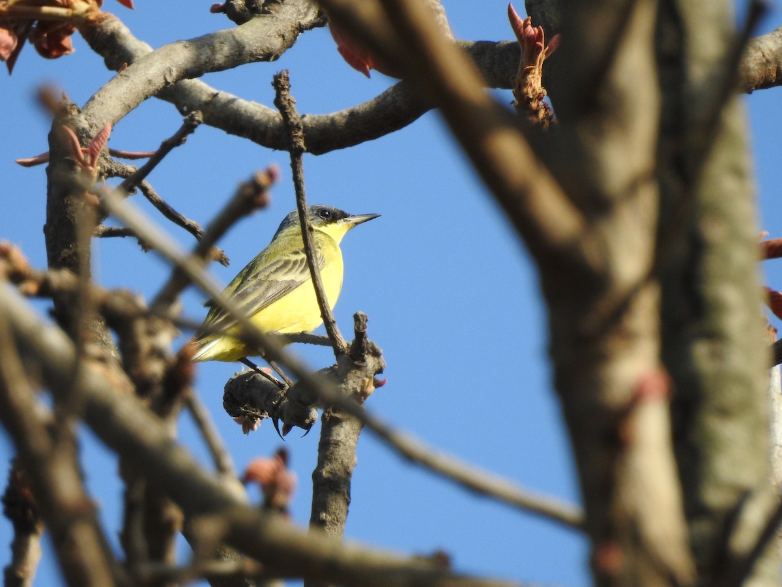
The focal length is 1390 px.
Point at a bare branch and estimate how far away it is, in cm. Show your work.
Location: (300, 202)
Opposite edges: (279, 73), (335, 357)
Span in the image = √((335 − 279)² + (357 − 73)²) = 289 px
Real span ≈ 14.7 cm
Distance from the camera = focal length × real span ÷ span in the image = 1390 × 14.7 ÷ 289 = 70.7 cm
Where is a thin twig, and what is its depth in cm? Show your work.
Location: (327, 384)
Opposite edges: (104, 204), (577, 525)
Span in the image = √((577 − 104)² + (525 − 204)²) = 572 px
Real span ≈ 21.2 cm
Distance from the camera = focal length × real span ÷ span in the image = 1390 × 21.2 ÷ 572 = 51.5 cm
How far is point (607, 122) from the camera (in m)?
0.507
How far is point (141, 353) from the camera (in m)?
0.545
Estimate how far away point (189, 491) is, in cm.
51.1
